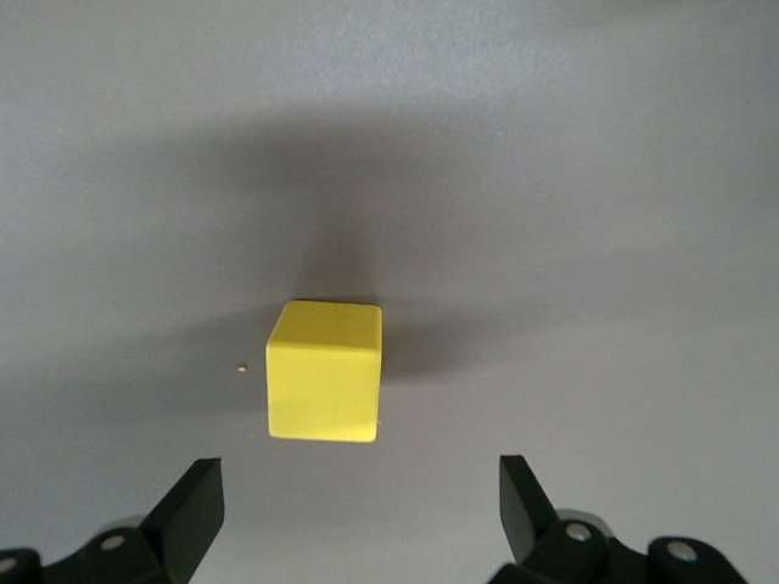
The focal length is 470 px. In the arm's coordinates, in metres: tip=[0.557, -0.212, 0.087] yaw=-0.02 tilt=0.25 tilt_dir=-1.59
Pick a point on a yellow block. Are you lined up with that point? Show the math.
Yellow block: at (323, 352)
Spot straight below the gripper: (366, 389)
Offset right in the image ~ -0.018 m
Offset up in the image ~ 0.019 m
Image right, in the arm's axes = (cos(yaw), sin(yaw)) = (cos(-0.02), sin(-0.02)) = (1.000, -0.020)
Image up, in the arm's axes = (-sin(yaw), cos(yaw)) = (0.020, 1.000)
Move = offset right * image right + offset up * image up = -0.018 * (1.000, -0.020) + 0.019 * (0.020, 1.000) = (-0.018, 0.019) m
Target = tip + move = (0.557, -0.212) + (-0.018, 0.019) = (0.539, -0.193) m
Length of the move = sqrt((-0.018)**2 + 0.019**2) = 0.026 m
Lined up (within 0.02 m)? 0.026 >= 0.02, so no
